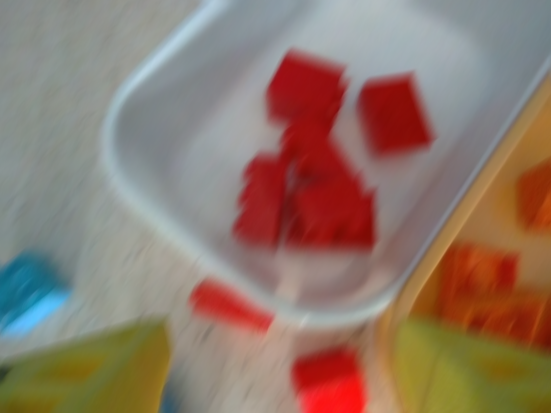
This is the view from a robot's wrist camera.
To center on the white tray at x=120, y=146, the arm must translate left.
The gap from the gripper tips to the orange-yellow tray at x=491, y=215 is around 16.9 cm.
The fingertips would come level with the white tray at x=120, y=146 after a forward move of 8.9 cm.
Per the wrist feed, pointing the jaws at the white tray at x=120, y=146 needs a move up.
